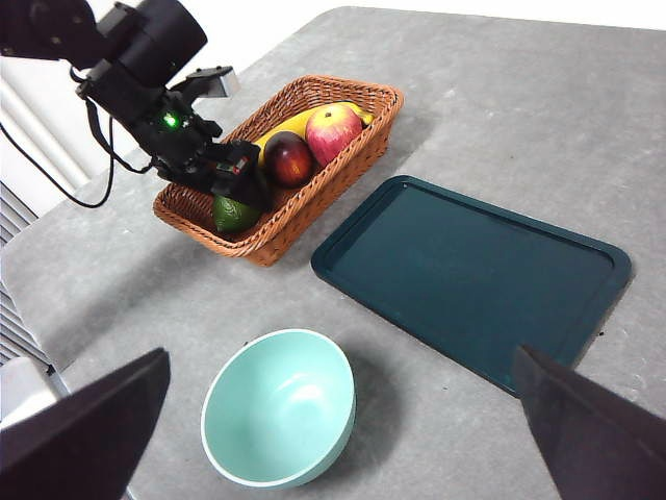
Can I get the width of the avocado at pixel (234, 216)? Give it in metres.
0.05 m
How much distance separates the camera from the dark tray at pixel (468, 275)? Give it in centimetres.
44 cm
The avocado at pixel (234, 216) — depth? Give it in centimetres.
53 cm
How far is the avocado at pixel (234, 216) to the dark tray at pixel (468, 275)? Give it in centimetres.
27 cm
